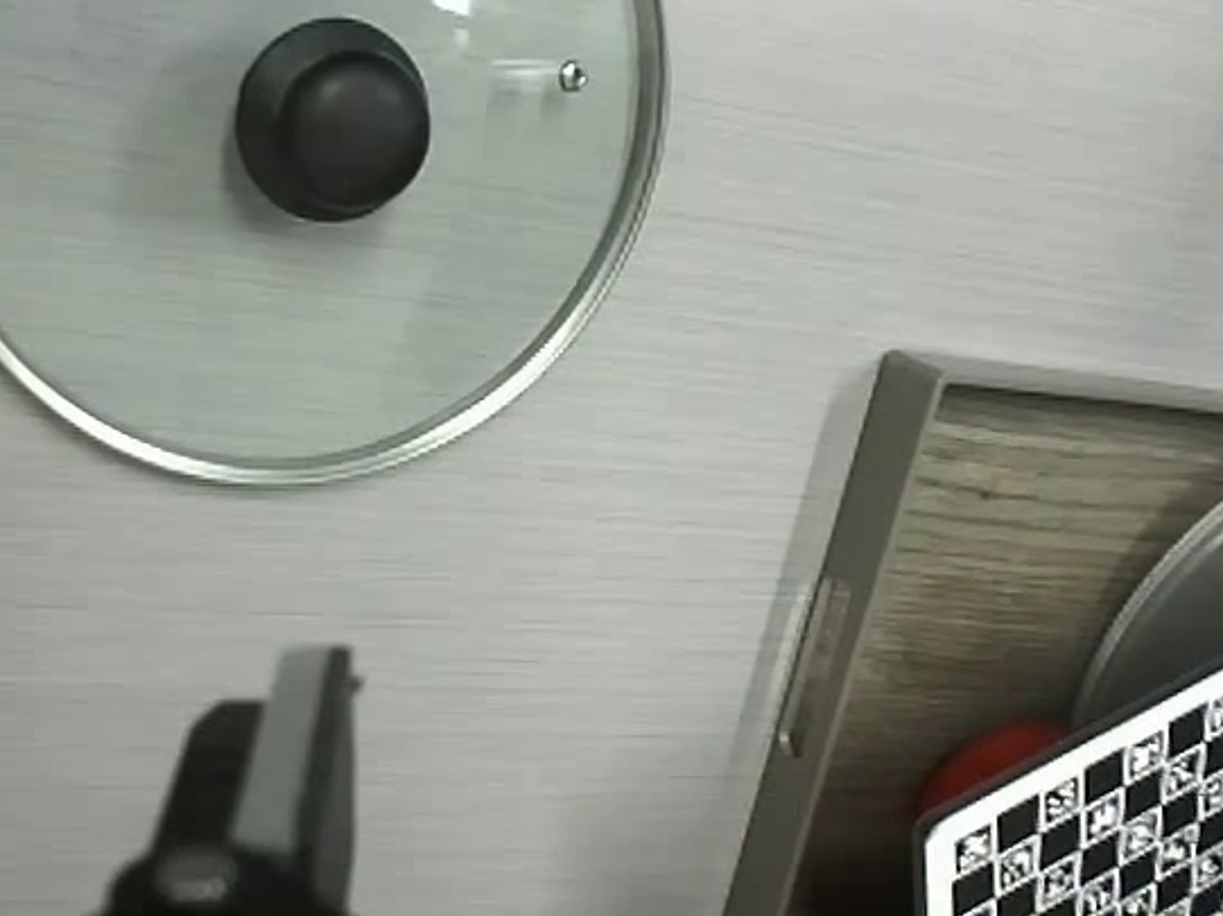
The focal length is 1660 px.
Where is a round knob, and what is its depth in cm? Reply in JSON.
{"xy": [331, 105], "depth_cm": 48.2}
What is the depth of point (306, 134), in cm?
48.3
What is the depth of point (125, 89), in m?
0.499
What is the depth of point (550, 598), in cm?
62.0
